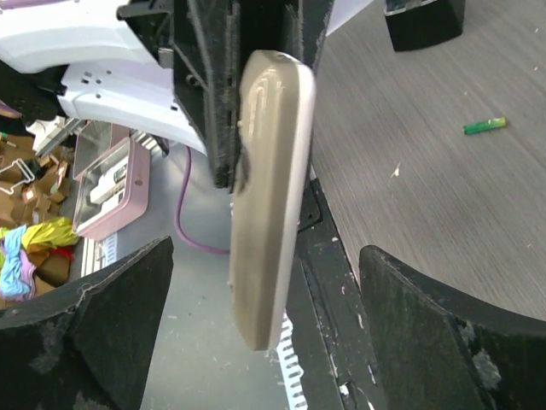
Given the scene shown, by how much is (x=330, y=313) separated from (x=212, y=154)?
13.81 inches

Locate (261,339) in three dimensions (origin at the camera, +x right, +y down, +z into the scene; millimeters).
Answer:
(-5, 59, 162)

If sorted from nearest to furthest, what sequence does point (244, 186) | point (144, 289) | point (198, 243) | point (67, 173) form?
point (144, 289), point (244, 186), point (198, 243), point (67, 173)

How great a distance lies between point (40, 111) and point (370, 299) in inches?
17.67

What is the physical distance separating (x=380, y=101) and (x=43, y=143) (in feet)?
3.891

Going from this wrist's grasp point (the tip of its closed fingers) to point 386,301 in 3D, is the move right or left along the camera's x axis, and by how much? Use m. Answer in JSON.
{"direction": "right", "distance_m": 0.038}

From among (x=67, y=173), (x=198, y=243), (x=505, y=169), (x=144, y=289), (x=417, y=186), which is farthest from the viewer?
(x=67, y=173)

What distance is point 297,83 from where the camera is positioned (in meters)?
0.115

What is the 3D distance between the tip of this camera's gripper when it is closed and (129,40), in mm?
243

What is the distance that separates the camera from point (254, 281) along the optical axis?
0.492ft

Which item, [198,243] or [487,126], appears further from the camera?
[198,243]

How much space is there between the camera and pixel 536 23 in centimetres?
43.7

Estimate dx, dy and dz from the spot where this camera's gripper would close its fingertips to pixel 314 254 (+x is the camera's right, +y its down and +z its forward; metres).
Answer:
(0.058, 0.048, 0.341)

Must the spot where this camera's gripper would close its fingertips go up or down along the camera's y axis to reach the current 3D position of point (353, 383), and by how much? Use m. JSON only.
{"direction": "down", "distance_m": 0.177}

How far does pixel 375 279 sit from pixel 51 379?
9.3cm

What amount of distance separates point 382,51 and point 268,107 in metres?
0.514

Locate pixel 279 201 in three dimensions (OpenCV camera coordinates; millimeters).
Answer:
(2, -1, 131)

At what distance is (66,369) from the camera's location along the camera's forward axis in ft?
0.233

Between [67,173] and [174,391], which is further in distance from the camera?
[67,173]

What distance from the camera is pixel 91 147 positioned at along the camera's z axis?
3.253 feet

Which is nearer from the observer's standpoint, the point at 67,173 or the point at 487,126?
the point at 487,126

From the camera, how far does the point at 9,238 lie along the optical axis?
2487 millimetres

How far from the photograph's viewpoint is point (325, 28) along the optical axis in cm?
14.9

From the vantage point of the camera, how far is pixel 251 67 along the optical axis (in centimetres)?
13.5

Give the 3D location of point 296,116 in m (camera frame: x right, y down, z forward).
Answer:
(0.007, -0.028, 0.119)

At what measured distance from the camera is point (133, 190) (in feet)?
2.468

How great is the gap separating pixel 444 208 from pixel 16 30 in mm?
463
